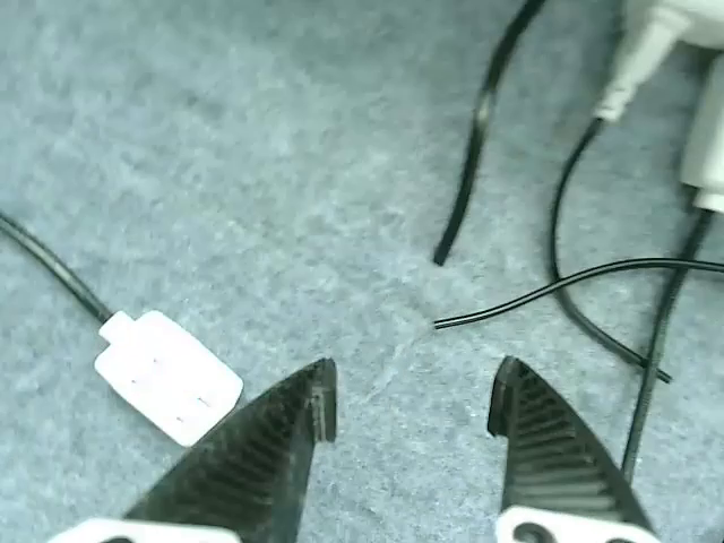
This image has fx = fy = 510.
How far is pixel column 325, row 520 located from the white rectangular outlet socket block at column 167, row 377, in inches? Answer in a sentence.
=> Pixel column 325, row 520 and the white rectangular outlet socket block at column 167, row 377 sit about 3.8 inches from each other.
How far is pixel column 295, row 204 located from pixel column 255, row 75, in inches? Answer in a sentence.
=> Pixel column 295, row 204 and pixel column 255, row 75 sit about 1.9 inches from each other.
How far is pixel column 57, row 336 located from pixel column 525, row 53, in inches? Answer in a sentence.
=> Pixel column 57, row 336 and pixel column 525, row 53 sit about 8.4 inches from each other.
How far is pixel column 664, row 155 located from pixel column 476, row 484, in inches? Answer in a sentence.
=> Pixel column 664, row 155 and pixel column 476, row 484 sit about 6.1 inches from each other.
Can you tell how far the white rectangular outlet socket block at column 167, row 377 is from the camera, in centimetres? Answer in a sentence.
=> The white rectangular outlet socket block at column 167, row 377 lies at roughly 19.0 centimetres from the camera.
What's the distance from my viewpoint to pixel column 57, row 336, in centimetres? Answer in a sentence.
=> In camera coordinates, pixel column 57, row 336 has a depth of 20.6 centimetres.
